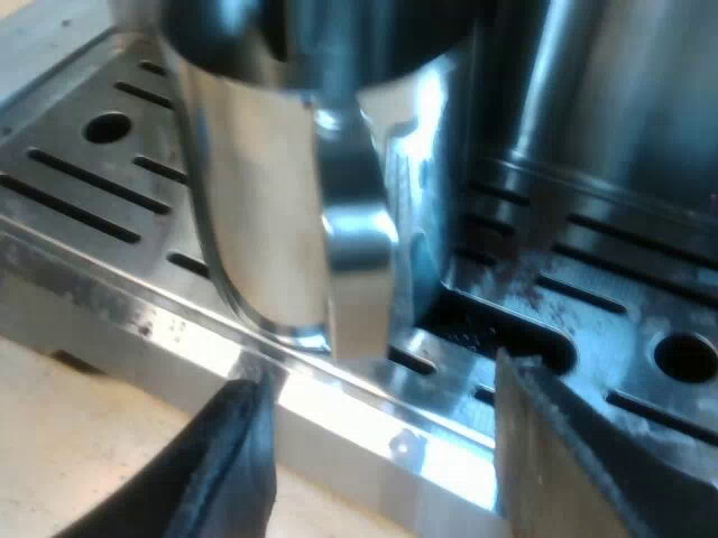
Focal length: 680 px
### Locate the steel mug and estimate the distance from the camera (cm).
[269, 191], 15.6 cm

